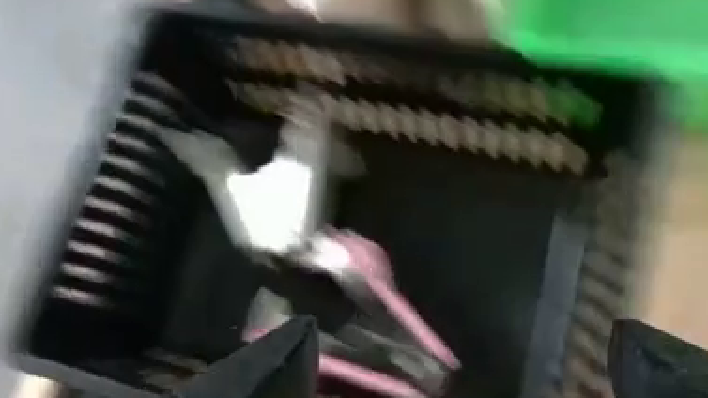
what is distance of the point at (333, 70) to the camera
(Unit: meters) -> Depth: 0.190 m.
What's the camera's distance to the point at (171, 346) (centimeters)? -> 20.8 cm from the camera.
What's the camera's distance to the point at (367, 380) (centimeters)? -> About 18.0 cm.
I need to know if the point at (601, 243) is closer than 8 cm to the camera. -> No.
